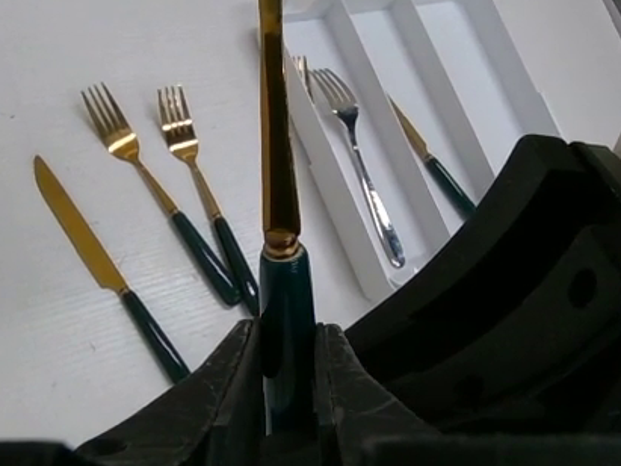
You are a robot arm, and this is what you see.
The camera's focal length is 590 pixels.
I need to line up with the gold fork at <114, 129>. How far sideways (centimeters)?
14.0 left
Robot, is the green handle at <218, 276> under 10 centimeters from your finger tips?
No
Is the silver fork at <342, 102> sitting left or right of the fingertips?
right
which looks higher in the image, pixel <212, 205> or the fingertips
Pixel <212, 205>
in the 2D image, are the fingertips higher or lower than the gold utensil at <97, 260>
Lower
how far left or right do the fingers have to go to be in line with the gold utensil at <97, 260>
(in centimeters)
14.3 left
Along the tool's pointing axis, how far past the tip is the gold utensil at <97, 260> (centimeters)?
18.4
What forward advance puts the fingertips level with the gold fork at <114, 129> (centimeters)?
27.7
